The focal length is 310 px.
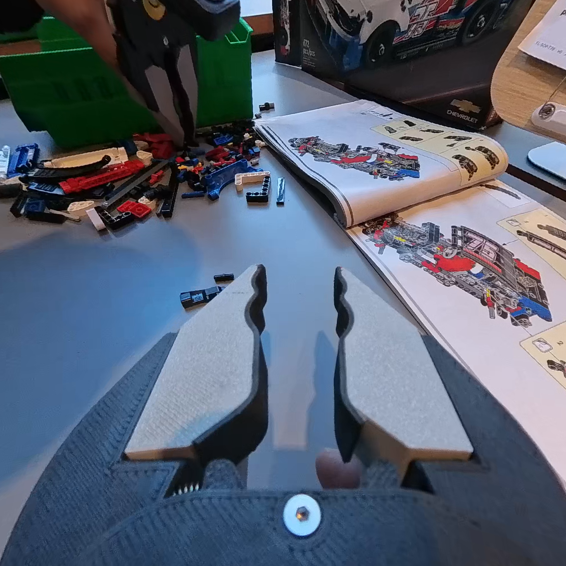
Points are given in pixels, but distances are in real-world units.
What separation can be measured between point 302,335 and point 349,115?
0.376 metres

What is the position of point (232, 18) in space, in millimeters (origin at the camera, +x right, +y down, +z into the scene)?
(-39, -211, 267)

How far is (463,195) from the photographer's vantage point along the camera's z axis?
0.316 m

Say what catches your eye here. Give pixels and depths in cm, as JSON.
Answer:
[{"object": "open instruction booklet", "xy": [452, 250], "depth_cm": 26.4}, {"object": "bare grey table", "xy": [49, 331], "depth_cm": 24.2}]

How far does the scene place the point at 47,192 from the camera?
36.2cm

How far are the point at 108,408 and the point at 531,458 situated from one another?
0.090m

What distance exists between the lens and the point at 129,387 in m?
0.077

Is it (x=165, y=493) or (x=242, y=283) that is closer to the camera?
(x=165, y=493)

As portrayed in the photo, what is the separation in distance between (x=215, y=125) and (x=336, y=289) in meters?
0.433

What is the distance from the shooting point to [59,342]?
0.771 feet

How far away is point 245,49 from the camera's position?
0.412 meters

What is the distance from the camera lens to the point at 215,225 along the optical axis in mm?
317

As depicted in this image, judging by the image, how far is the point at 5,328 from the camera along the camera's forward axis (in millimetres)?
247

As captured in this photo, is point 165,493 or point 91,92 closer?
point 165,493

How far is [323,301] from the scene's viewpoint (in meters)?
0.243

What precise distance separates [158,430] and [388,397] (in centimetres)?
5.2

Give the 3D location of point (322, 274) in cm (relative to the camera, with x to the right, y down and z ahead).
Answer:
(3.5, -0.6, 26.2)
